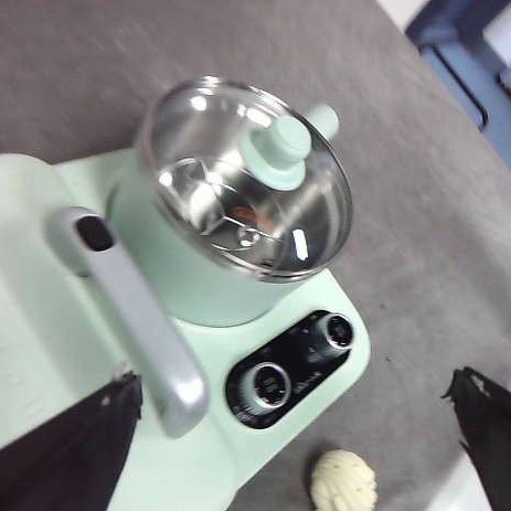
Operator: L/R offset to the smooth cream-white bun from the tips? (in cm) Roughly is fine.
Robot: 3cm to the right
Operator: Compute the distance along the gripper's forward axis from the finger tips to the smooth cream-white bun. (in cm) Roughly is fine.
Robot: 20cm
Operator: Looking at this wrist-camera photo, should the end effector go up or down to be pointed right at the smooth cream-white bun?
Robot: Down
